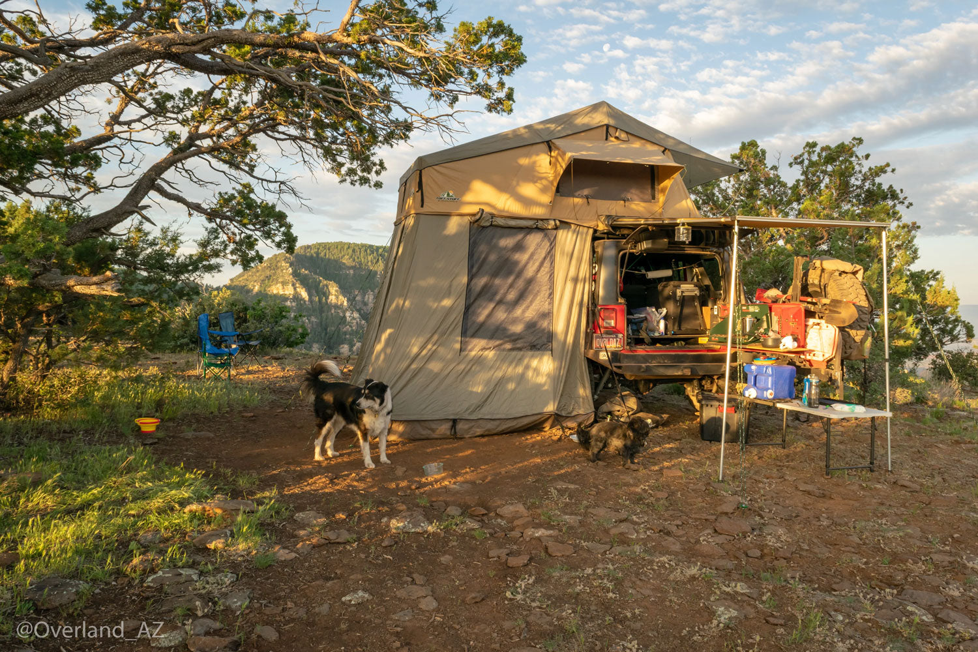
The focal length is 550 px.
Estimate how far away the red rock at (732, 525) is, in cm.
402.7
